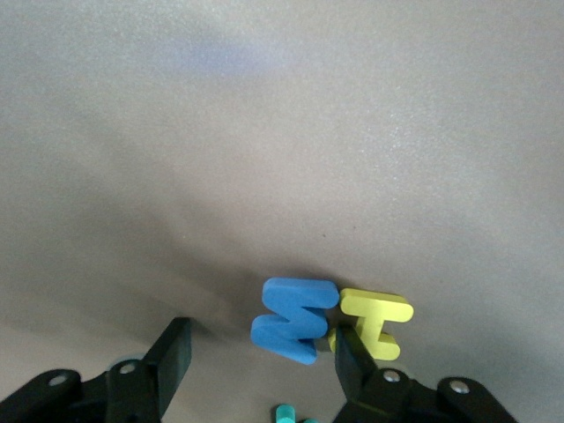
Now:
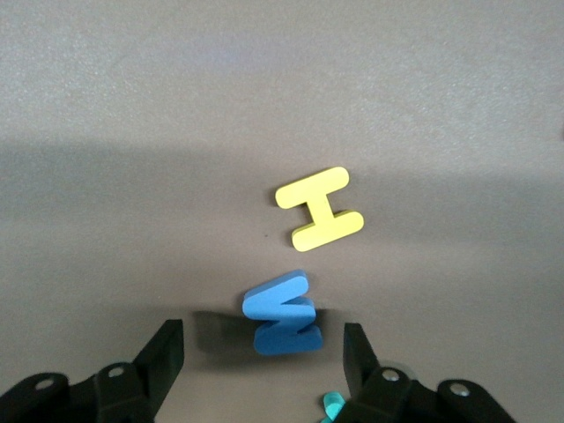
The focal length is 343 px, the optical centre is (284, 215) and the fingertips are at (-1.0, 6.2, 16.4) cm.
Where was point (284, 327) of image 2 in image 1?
[290, 329]
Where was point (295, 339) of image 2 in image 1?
[292, 345]
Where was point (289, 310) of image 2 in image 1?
[305, 316]
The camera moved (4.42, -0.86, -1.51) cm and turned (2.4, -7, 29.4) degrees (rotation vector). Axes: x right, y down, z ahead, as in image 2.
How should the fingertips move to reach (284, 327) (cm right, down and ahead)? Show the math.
Same point in image 1: (290, 329)
Lens distortion: small
Corrected for the turn = (290, 329) rotated by (-2.4, 7, -29.4) degrees = (392, 318)
Disparity in x = 392 − 284 = 108 px
Pixels from centre = 392 − 284 = 108 px
Depth = (focal length × move right − pixels from centre × move ahead) / disparity = (343 × 4.42 − 108 × (-1.51)) / 108 = (1516.06 − (-163.08)) / 108 = 1679.14 / 108 = 15.5 cm
Right of the camera = (x − centre x) × depth / focal length = (284 − 284) × 15.5 / 343 = 0.0 cm
Down from the camera = (y − centre y) × depth / focal length = (327 − 215) × 15.5 / 343 = 5.1 cm
Offset = (right, down, depth) − fingertips = (0.0, 5.1, 15.5) − (-1.0, 6.2, 16.4) = (1.0, -1.1, -0.9) cm
Between the fingers? maybe
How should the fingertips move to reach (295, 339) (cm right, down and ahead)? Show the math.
Same point in image 1: (292, 345)
Lens distortion: small
Corrected for the turn = (292, 345) rotated by (-2.4, 7, -29.4) degrees = (402, 332)
Disparity in x = 402 − 295 = 107 px
Pixels from centre = 402 − 284 = 118 px
Depth = (focal length × move right − pixels from centre × move ahead) / disparity = (343 × 4.42 − 118 × (-1.51)) / 107 = (1516.06 − (-178.18)) / 107 = 1694.24 / 107 = 15.8 cm
Right of the camera = (x − centre x) × depth / focal length = (295 − 284) × 15.8 / 343 = 0.5 cm
Down from the camera = (y − centre y) × depth / focal length = (339 − 215) × 15.8 / 343 = 5.7 cm
Offset = (right, down, depth) − fingertips = (0.5, 5.7, 15.8) − (-1.0, 6.2, 16.4) = (1.5, -0.5, -0.6) cm
Between the fingers? yes
